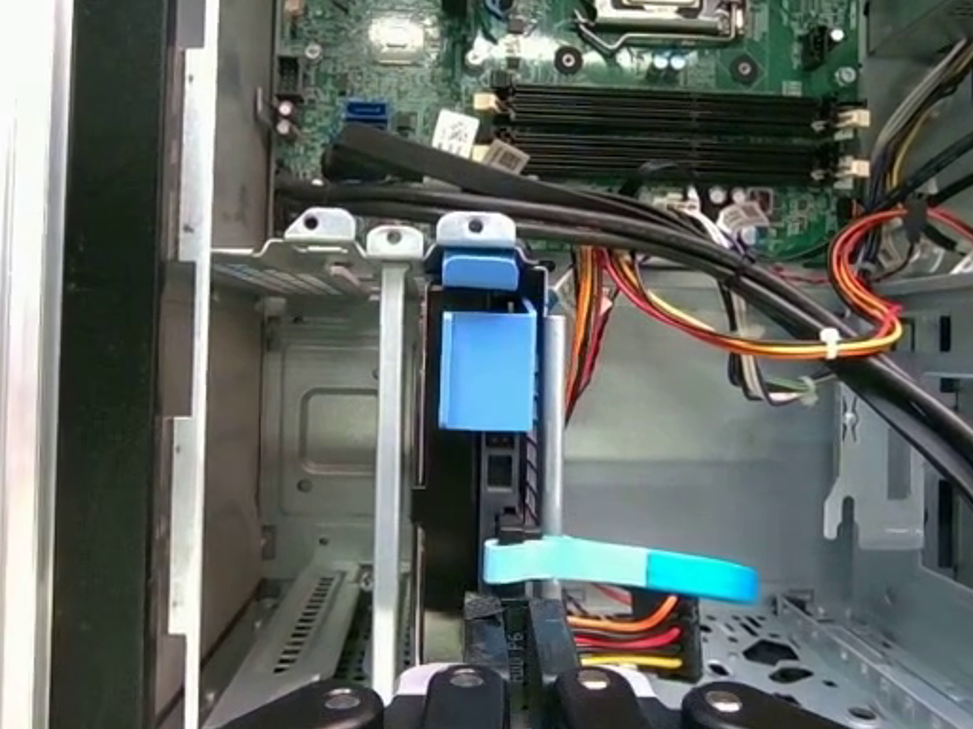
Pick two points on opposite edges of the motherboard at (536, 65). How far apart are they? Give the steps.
Real size ≈ 24.4 cm
Edges: (278, 65), (858, 65)
Size in pixels = 858 - 278 = 580 px
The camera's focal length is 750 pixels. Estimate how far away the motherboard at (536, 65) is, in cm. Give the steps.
Distance = focal length * real size / size in pixels = 750 * 24.4 / 580 = 31.6 cm
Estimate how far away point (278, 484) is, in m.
0.311
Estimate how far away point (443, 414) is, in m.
0.162
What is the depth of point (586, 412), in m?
0.322
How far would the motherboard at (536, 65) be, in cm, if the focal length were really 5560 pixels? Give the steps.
Distance = focal length * real size / size in pixels = 5560 * 24.4 / 580 = 233.9 cm
